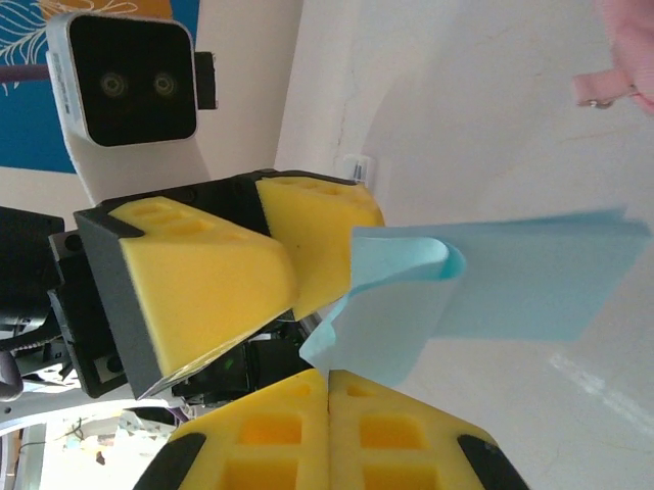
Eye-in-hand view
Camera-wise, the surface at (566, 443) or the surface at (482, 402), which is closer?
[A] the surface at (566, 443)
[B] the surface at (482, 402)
[A] the surface at (566, 443)
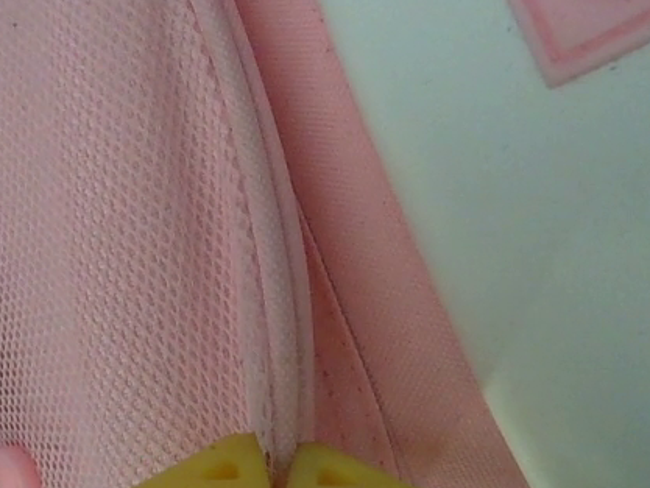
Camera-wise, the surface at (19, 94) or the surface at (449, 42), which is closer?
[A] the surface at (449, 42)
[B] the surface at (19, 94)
[A] the surface at (449, 42)
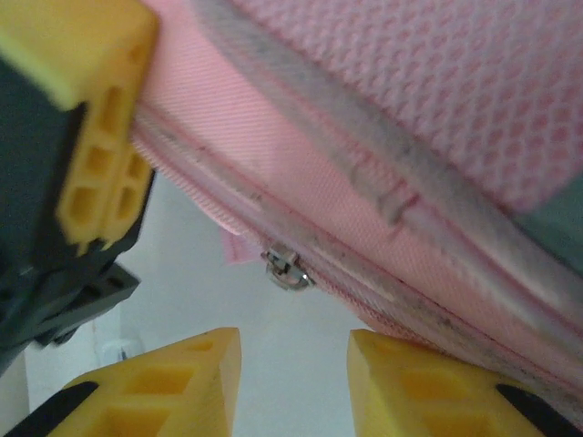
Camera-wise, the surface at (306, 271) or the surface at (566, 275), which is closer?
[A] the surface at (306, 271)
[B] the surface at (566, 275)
[B] the surface at (566, 275)
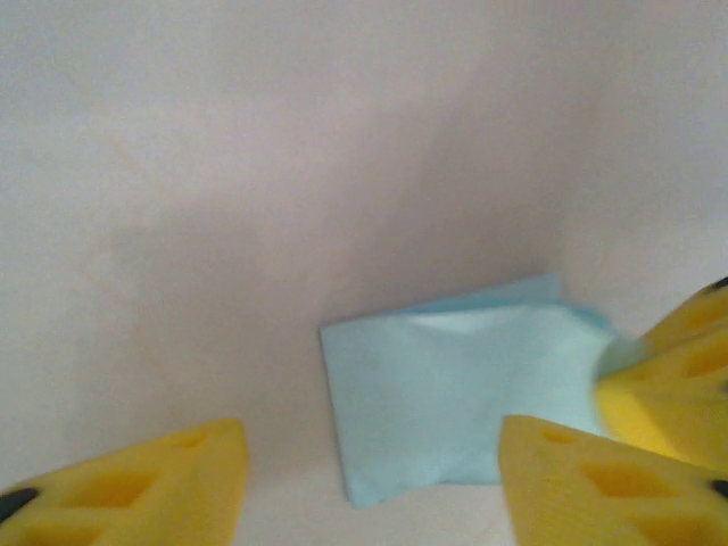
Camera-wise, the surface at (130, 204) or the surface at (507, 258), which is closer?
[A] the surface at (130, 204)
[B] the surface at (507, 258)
[A] the surface at (130, 204)
